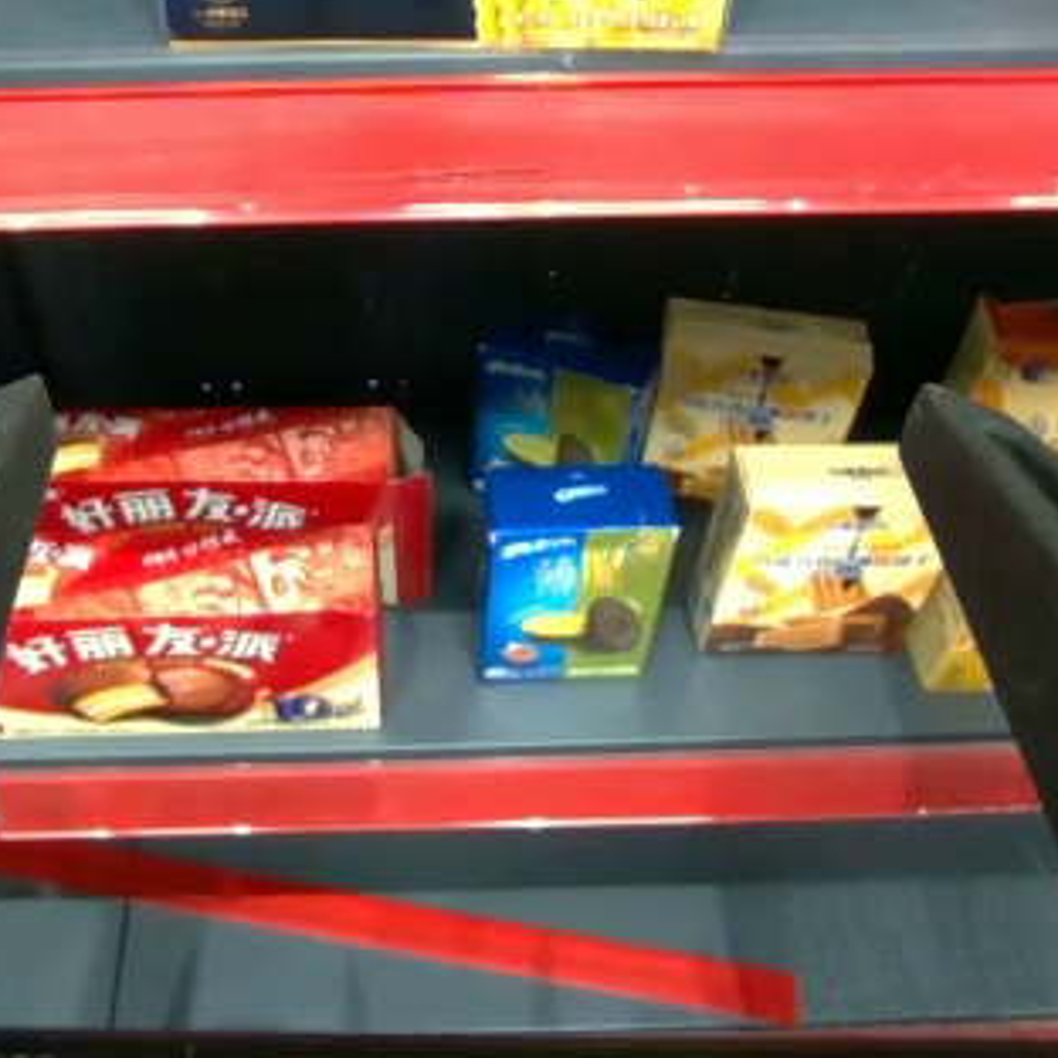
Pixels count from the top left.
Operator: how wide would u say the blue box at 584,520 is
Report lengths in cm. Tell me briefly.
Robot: 9.7 cm wide.
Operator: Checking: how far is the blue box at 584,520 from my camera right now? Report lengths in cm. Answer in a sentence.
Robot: It's about 57.0 cm away.
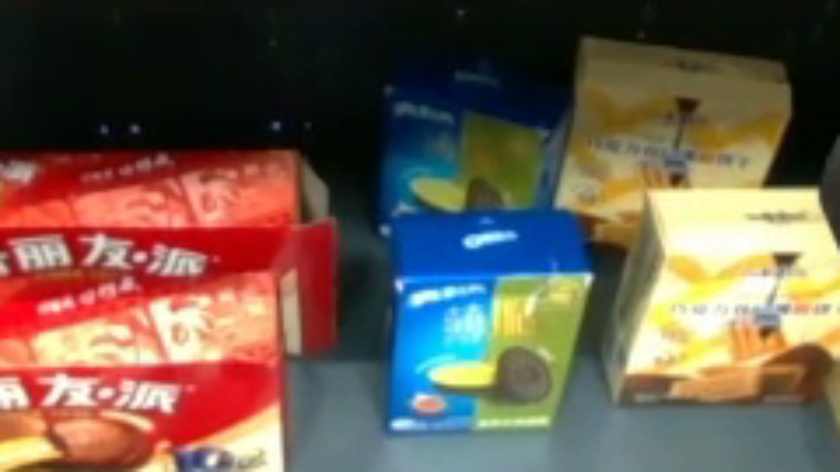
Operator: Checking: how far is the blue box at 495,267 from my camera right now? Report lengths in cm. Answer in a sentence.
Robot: It's about 57.0 cm away.
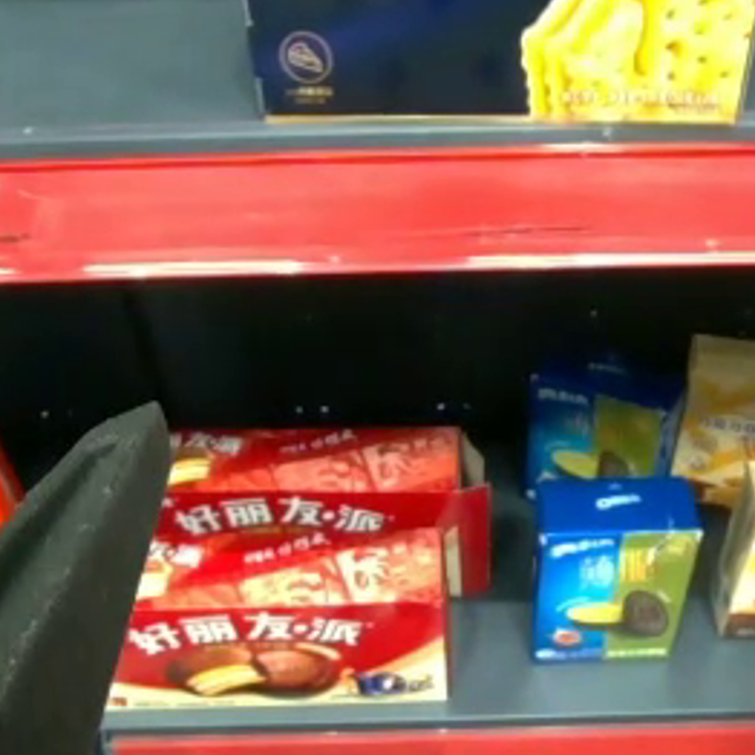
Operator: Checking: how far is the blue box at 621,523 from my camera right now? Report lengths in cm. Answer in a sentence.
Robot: It's about 56.9 cm away.
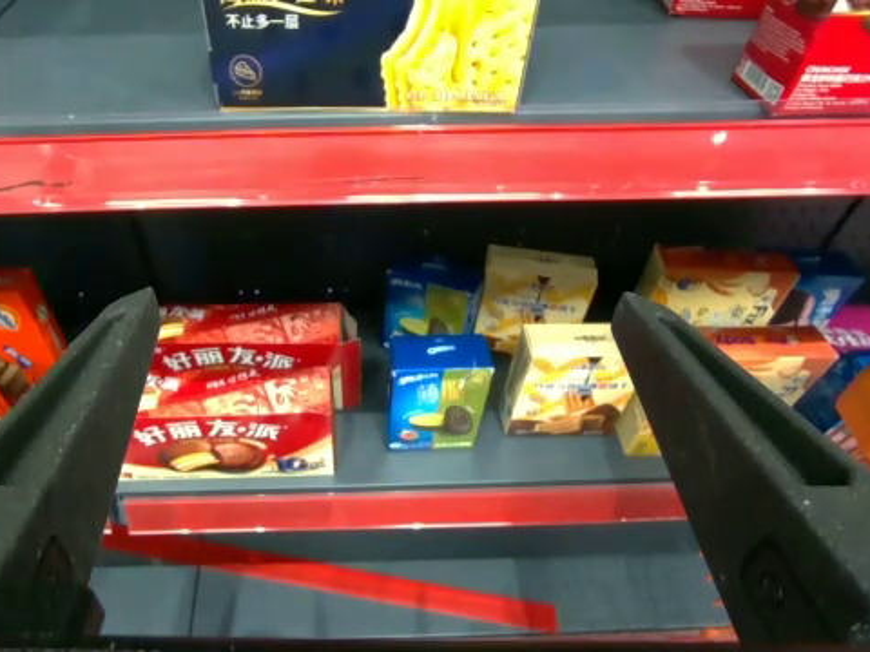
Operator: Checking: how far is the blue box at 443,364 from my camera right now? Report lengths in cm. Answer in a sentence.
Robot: It's about 56.8 cm away.
